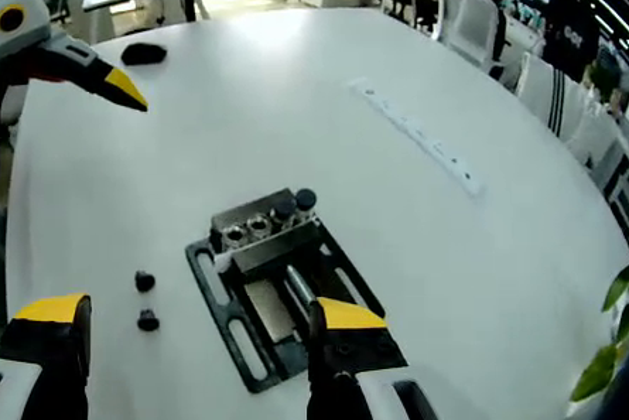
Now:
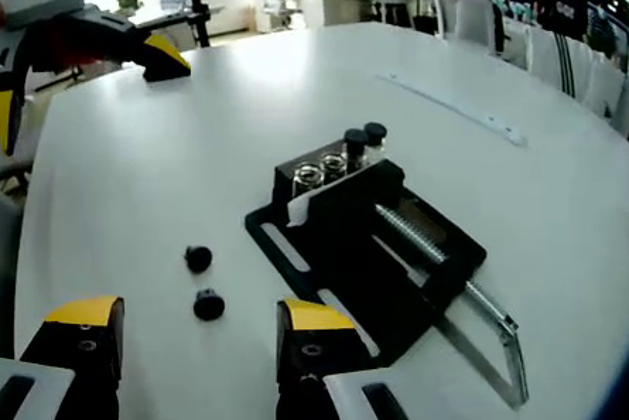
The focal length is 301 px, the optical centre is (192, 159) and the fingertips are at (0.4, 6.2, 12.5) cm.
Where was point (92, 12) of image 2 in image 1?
[58, 40]
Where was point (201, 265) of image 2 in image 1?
[146, 287]
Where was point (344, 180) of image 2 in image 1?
[265, 241]
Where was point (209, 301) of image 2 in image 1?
[147, 321]
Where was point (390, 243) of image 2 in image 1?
[297, 297]
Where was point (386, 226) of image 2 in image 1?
[293, 286]
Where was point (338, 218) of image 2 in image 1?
[255, 271]
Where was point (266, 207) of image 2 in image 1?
[204, 241]
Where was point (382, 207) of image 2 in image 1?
[292, 269]
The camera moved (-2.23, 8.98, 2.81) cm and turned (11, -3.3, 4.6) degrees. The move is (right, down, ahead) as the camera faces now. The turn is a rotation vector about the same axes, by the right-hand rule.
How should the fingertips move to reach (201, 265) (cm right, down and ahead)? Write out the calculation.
Match in image 1: (146, 287)
Lens distortion: too large to triangulate
Depth ~ 19.5 cm
Right of the camera ~ 0.6 cm
Down from the camera ~ 7.2 cm
From the fingertips = (right, down, depth) - fingertips = (0.6, 7.2, 19.5) - (0.4, 6.2, 12.5) = (0.2, 1.0, 7.0) cm
Between the fingers? no
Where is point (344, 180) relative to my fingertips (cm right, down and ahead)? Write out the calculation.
Match in image 1: (265, 241)
Lens distortion: significant, but it mostly cancels in the depth
With the camera's turn undone = (265, 241) rotated by (-11, 3.3, -4.6) degrees = (299, 302)
Parallax in y = 302 - 180 = 122 px
Pixels from centre = 302 - 159 = 143 px
Depth = (focal length * move down - pixels from centre * move ahead) / parallax = (301 * 8.98 - 143 * 2.81) / 122 = (2702.98 - 401.83) / 122 = 2301.15 / 122 = 18.9 cm
Right of the camera ~ 10.5 cm
Down from the camera ~ 1.4 cm
From the fingertips = (right, down, depth) - fingertips = (10.5, 1.4, 18.9) - (0.4, 6.2, 12.5) = (10.1, -4.8, 6.4) cm
Between the fingers? no
